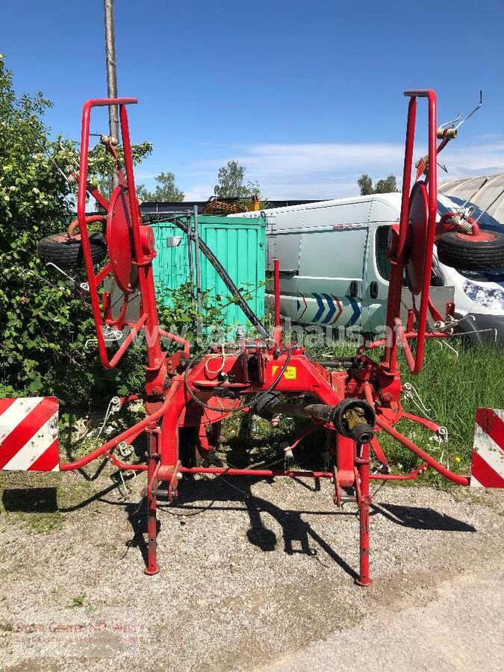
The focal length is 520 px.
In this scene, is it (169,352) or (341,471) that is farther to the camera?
(169,352)

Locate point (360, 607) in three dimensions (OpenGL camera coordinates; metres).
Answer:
(0.62, -1.55, -2.99)

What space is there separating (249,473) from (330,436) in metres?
0.80

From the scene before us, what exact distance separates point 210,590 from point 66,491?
1771 millimetres

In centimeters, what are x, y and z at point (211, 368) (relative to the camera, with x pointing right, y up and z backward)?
(-28, -22, -360)

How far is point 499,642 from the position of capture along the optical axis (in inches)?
107

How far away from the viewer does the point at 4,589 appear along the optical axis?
313 cm

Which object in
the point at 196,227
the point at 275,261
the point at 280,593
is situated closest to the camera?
the point at 280,593

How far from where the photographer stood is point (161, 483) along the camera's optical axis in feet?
11.4

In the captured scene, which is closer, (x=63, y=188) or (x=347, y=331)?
(x=63, y=188)

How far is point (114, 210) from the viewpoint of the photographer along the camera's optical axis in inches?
121

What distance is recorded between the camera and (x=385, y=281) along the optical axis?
7.86 metres

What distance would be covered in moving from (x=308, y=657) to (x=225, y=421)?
312 centimetres

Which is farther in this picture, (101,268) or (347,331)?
(347,331)

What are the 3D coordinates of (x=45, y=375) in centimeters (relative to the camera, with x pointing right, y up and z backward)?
(-221, -42, -561)

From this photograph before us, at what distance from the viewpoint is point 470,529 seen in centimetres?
384

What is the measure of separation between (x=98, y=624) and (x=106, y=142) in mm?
2871

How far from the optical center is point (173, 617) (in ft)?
9.56

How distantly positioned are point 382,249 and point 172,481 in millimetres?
5730

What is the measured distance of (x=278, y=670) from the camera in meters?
2.55

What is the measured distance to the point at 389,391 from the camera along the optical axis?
12.5 ft

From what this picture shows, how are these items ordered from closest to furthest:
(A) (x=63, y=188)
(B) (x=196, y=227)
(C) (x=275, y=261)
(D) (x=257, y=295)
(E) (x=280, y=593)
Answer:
(E) (x=280, y=593)
(C) (x=275, y=261)
(A) (x=63, y=188)
(B) (x=196, y=227)
(D) (x=257, y=295)

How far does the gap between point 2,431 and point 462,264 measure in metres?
3.07
